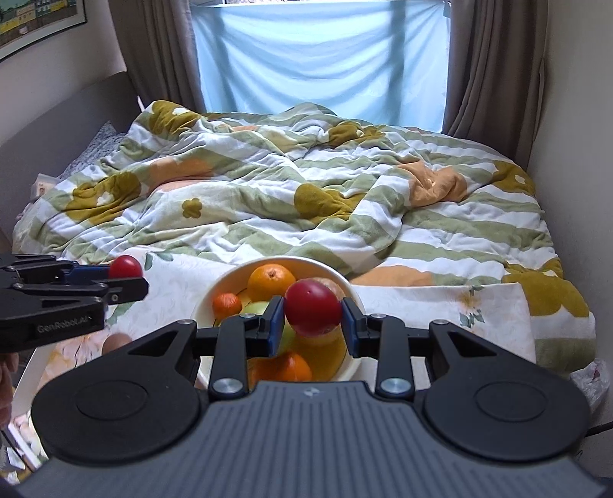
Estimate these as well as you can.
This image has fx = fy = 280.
[request] Compute the depth of the point at (353,44) in camera coordinates. [cm]
[reply] ~112.5 cm
[request] What's the camera depth reading for the point at (303,110), in cm?
[reply] ~119.2 cm
[request] How far would I have to move to get from the point at (303,110) to the point at (163,246) in a straight line, in cm?
[reply] ~84.9 cm
